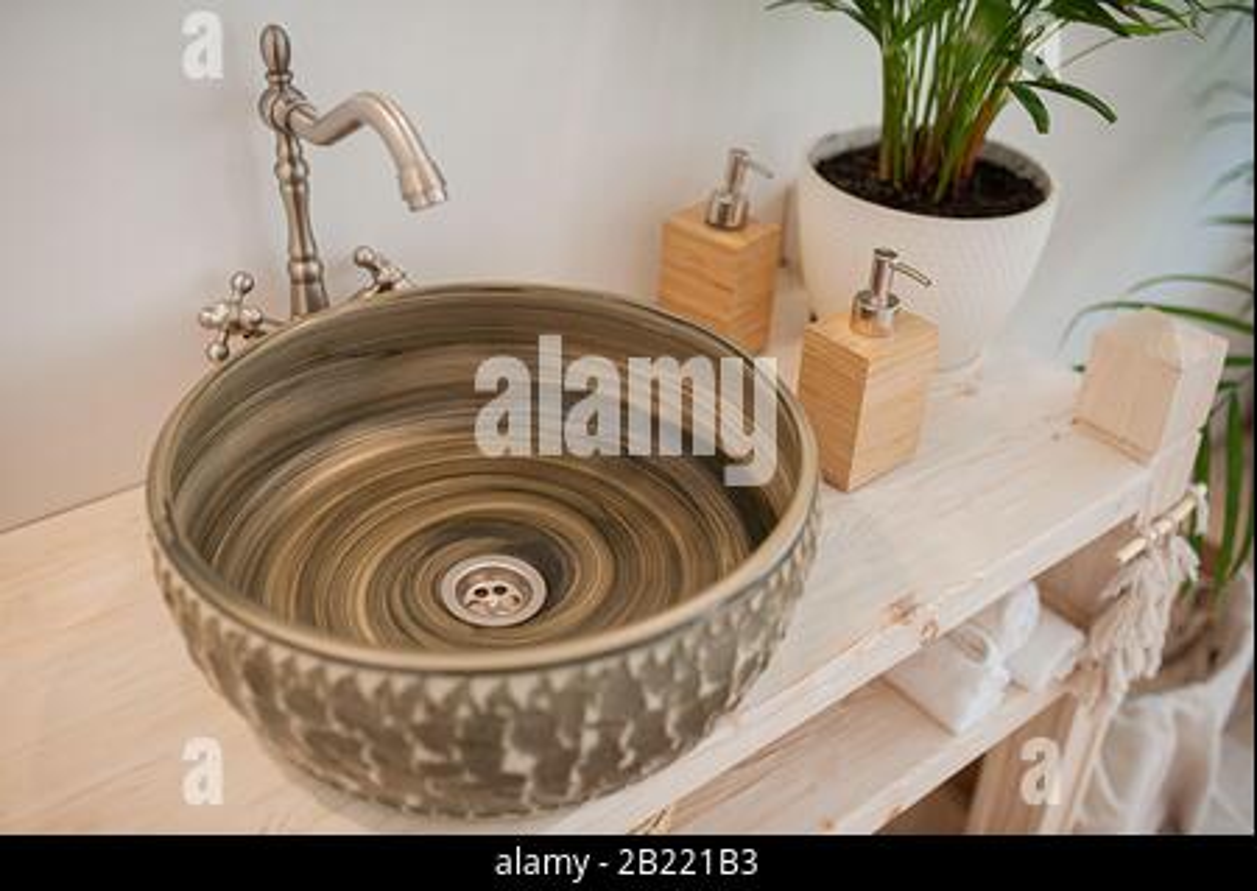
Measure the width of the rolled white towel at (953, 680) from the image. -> 0.09m
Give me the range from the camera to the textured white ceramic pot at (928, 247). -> 1.29m
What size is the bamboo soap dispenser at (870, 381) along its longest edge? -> 0.16m
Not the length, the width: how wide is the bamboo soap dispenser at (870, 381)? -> 0.08m
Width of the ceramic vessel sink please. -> 0.38m
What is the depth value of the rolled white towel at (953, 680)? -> 1.36m
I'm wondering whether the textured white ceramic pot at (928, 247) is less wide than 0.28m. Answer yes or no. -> yes
